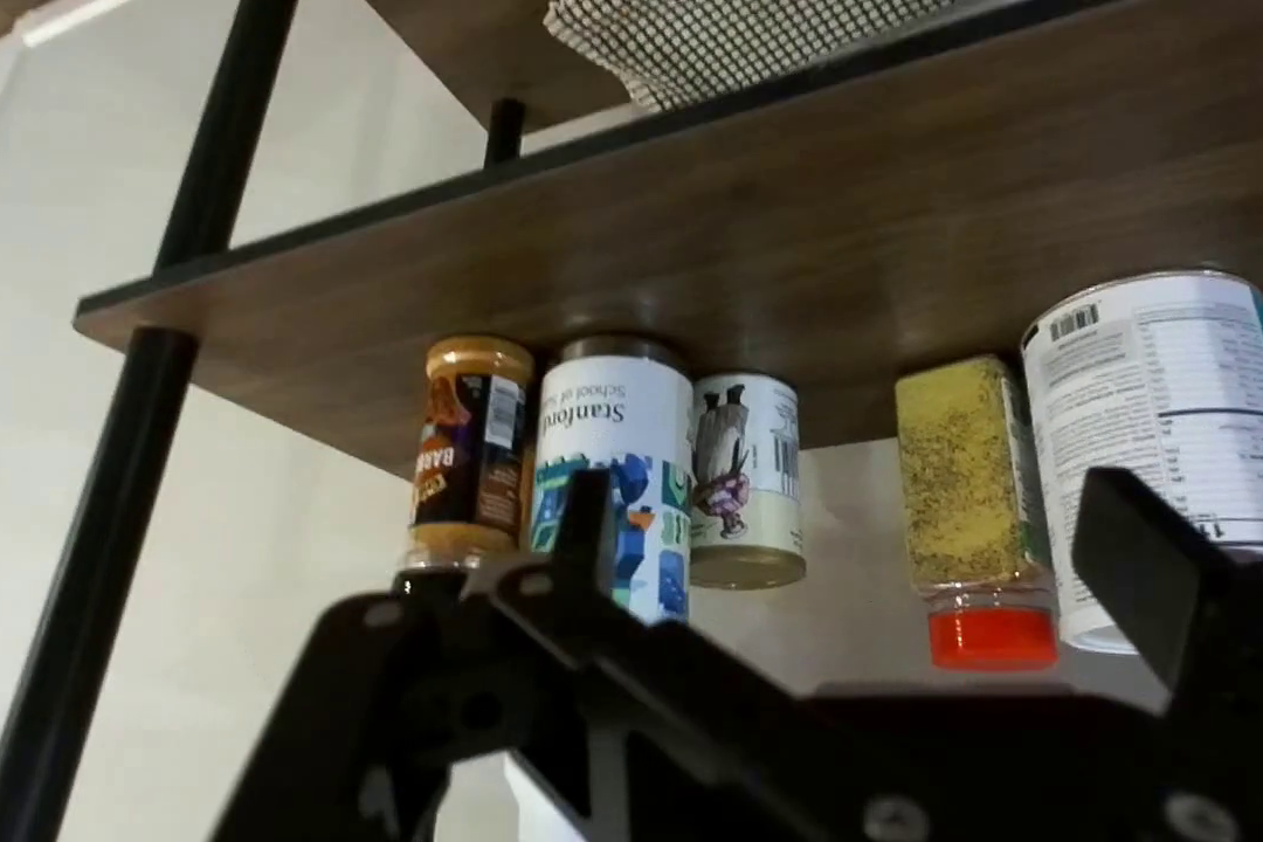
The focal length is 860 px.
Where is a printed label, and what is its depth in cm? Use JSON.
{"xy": [1177, 443], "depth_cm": 32.8}
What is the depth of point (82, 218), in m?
1.238
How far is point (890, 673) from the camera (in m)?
0.594
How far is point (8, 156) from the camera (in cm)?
140.2
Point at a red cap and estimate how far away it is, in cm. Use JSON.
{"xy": [993, 639], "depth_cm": 37.8}
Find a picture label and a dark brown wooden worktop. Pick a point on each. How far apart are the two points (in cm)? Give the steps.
Picture label: at (746, 469), depth ~ 43.2 cm
Dark brown wooden worktop: at (780, 256), depth ~ 35.3 cm
Offset in the image plane ~ 9.2 cm
Depth offset = 43.2 - 35.3 = 7.9 cm
Total distance = sqrt(offset in the image plane**2 + depth offset**2) = sqrt(9.2**2 + 7.9**2) = 12.1 cm
